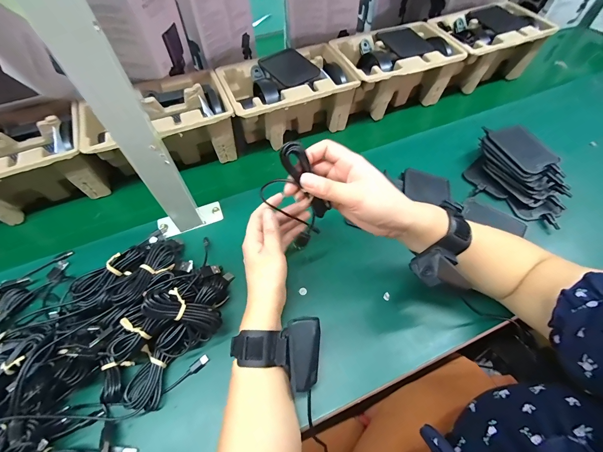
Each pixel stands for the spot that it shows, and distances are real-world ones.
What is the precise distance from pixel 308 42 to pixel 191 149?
0.361m

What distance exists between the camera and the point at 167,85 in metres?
0.502

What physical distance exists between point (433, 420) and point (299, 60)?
0.607m

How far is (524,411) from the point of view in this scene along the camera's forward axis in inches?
8.98

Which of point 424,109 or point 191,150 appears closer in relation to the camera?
point 191,150

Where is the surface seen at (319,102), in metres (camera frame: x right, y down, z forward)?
(0.034, -0.231, 0.536)

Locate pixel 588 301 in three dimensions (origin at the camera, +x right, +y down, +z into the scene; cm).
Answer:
(24.5, 6.4, 24.4)

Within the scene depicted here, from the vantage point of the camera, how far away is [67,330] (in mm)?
336

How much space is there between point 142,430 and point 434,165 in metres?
0.633

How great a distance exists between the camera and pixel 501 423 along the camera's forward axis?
0.765ft

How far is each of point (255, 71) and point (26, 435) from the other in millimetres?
578

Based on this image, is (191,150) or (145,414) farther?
(191,150)

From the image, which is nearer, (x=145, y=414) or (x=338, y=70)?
(x=145, y=414)

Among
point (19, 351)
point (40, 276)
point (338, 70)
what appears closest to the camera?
point (19, 351)

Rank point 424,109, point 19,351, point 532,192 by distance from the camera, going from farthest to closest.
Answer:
point 424,109, point 532,192, point 19,351

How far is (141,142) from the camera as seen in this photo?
0.311m

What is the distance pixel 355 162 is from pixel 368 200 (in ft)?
0.142

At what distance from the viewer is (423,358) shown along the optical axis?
0.379 metres

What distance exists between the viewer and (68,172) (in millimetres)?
434

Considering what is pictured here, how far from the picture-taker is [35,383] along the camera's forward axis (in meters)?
0.295

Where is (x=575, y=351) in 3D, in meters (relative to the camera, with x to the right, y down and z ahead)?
(0.224, 0.102, 0.234)

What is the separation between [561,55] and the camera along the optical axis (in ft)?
2.747

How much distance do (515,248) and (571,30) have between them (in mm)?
898
